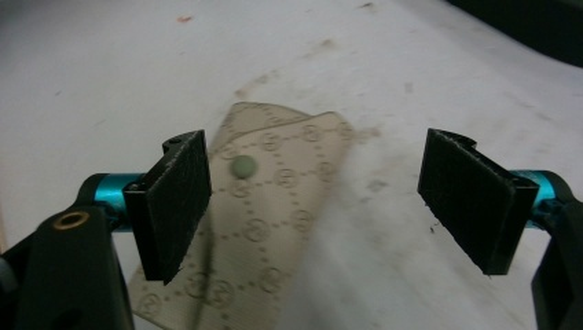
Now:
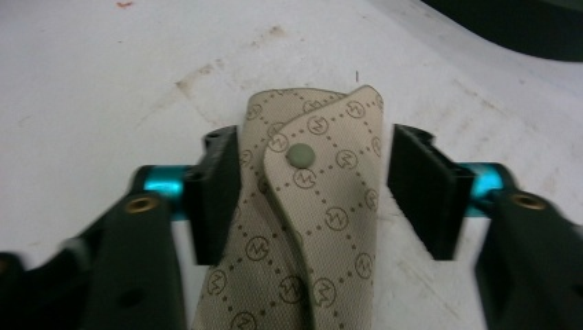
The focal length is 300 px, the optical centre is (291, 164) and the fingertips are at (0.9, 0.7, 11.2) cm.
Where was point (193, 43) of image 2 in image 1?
[249, 55]
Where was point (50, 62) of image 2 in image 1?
[120, 72]
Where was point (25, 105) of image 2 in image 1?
[100, 110]
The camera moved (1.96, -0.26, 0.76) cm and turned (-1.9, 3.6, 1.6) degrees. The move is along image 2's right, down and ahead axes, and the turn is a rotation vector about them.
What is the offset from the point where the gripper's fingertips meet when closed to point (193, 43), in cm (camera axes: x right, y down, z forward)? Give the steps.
Same point in image 1: (249, 55)
Lens distortion: small
With the camera's turn undone = (249, 55) rotated by (1.9, -3.6, -1.6) degrees = (226, 44)
Disparity in x = 226 - 193 = 33 px
Pixels from centre = 226 - 291 = -65 px
Depth = (focal length × move right - pixels from centre × move ahead) / disparity = (300 × 1.96 - (-65) × 0.76) / 33 = (588 - (-49.4)) / 33 = 637.4 / 33 = 19.3 cm
Right of the camera = (x - centre x) × depth / focal length = (193 - 291) × 19.3 / 300 = -6.3 cm
Down from the camera = (y - centre y) × depth / focal length = (43 - 164) × 19.3 / 300 = -7.8 cm
From the fingertips = (right, down, depth) - fingertips = (-6.3, -7.8, 19.3) - (0.9, 0.7, 11.2) = (-7.2, -8.5, 8.1) cm
Between the fingers? no
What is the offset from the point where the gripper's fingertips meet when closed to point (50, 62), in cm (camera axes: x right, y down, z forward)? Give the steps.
Same point in image 1: (120, 72)
Lens distortion: small
With the camera's turn undone = (120, 72) rotated by (1.9, -3.6, -1.6) degrees = (89, 62)
Disparity in x = 89 - 50 = 39 px
Pixels from centre = 89 - 291 = -202 px
Depth = (focal length × move right - pixels from centre × move ahead) / disparity = (300 × 1.96 - (-202) × 0.76) / 39 = (588 - (-153.52)) / 39 = 741.52 / 39 = 19.0 cm
Right of the camera = (x - centre x) × depth / focal length = (50 - 291) × 19.0 / 300 = -15.3 cm
Down from the camera = (y - centre y) × depth / focal length = (62 - 164) × 19.0 / 300 = -6.5 cm
From the fingertips = (right, down, depth) - fingertips = (-15.3, -6.5, 19.0) - (0.9, 0.7, 11.2) = (-16.2, -7.2, 7.8) cm
Between the fingers? no
